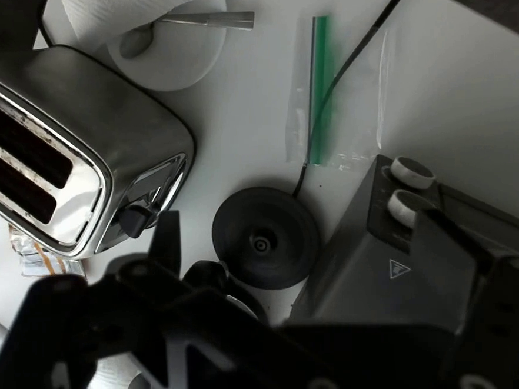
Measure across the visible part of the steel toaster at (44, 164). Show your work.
Real span ≈ 22.4 cm
Edge pixels: (5, 220), (111, 71)
Span in pixels = √((111 - 5)² + (220 - 71)²) = 183 px
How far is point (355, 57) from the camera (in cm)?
47.4
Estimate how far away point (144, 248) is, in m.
0.643
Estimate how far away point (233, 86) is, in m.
0.529
